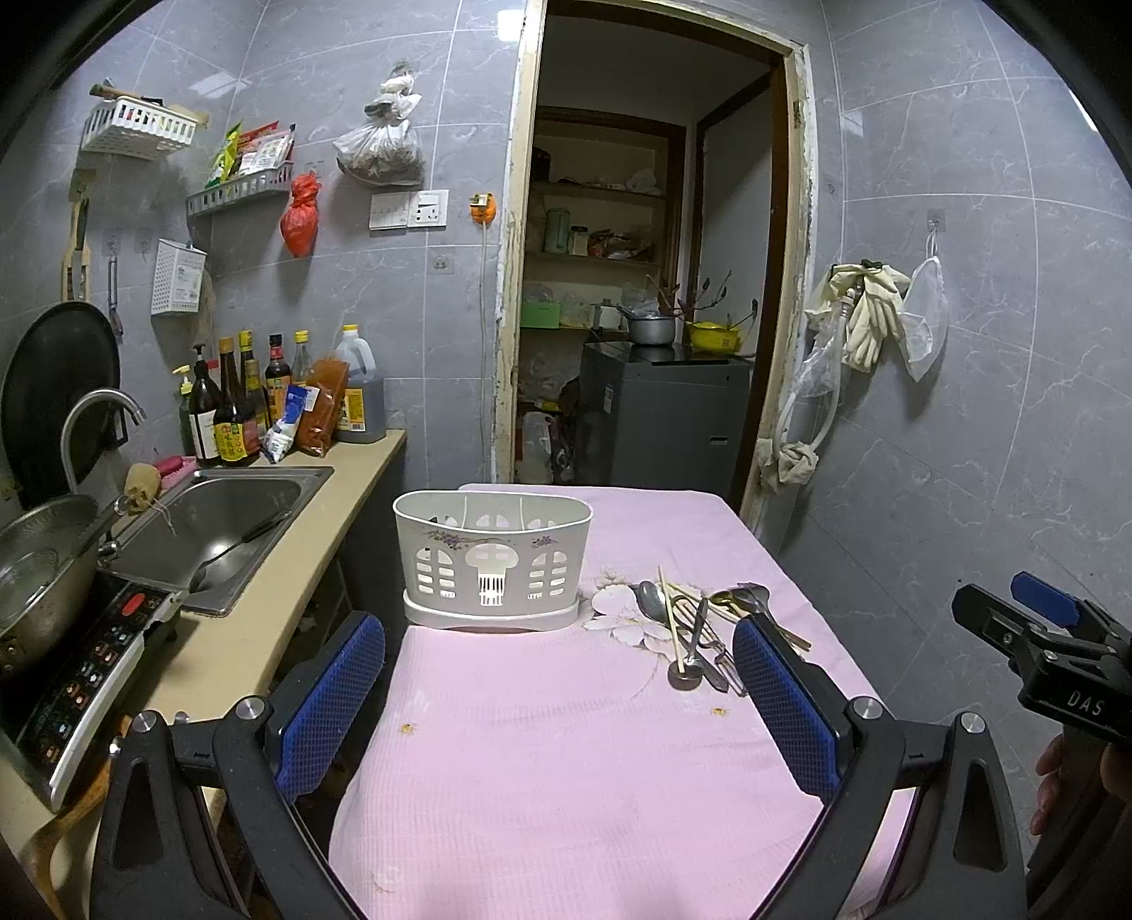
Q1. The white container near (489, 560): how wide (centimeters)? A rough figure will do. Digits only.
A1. 17

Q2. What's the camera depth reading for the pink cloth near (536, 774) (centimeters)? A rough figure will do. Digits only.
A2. 28

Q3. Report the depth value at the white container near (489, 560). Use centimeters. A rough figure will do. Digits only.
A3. 39

